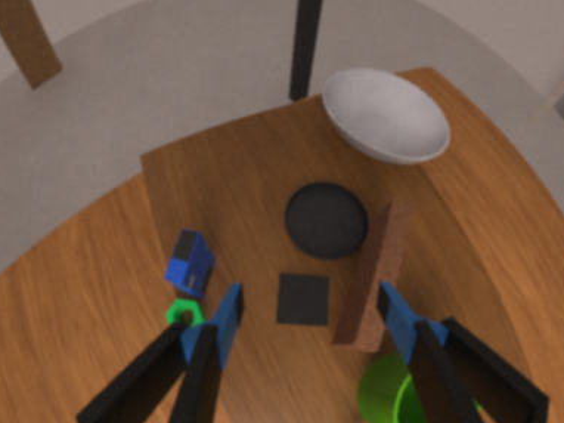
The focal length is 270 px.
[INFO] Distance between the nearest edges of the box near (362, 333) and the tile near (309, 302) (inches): 0.4
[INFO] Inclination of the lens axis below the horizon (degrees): 62
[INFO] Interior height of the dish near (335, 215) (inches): 0.4
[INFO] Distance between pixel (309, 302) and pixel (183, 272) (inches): 4.7
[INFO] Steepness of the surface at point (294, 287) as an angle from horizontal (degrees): 0
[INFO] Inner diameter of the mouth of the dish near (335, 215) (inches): 3.4
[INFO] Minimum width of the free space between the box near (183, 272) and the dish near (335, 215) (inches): 2.9
